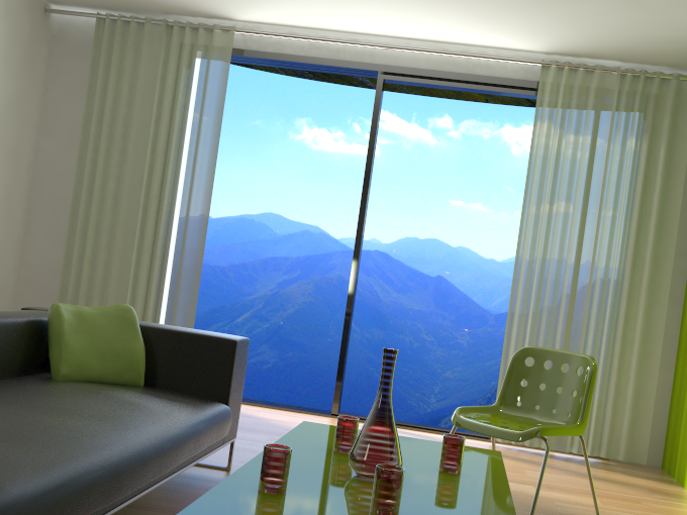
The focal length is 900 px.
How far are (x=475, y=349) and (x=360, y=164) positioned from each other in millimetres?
3015

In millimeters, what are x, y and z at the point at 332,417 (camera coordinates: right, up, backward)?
(-73, -1110, -6182)

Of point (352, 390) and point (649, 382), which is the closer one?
point (649, 382)

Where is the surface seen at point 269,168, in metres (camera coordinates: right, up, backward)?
(-1.02, 1.22, -12.37)

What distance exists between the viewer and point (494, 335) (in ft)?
39.8

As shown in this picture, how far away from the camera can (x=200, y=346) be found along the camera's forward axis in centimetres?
395

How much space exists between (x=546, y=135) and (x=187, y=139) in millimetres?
2456

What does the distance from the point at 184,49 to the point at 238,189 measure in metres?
5.99

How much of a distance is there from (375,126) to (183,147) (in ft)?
4.41

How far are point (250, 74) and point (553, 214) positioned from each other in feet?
23.7

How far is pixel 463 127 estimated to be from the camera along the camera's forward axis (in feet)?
40.6

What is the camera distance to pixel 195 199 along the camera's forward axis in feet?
20.5

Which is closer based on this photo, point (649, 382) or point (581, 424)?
point (581, 424)

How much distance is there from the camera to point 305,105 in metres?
12.5

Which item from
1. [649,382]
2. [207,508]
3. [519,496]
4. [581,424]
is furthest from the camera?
[649,382]

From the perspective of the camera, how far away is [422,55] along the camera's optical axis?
6235 millimetres

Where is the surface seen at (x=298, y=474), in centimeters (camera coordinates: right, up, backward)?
(-13, -64, -264)

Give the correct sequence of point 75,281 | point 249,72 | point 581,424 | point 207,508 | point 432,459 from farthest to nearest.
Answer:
point 249,72 > point 75,281 > point 581,424 > point 432,459 > point 207,508

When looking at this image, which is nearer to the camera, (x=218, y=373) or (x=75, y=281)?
(x=218, y=373)

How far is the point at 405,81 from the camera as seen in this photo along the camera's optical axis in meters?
6.28

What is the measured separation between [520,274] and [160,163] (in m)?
2.61

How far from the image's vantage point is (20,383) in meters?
3.43

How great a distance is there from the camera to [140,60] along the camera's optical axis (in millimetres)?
6348
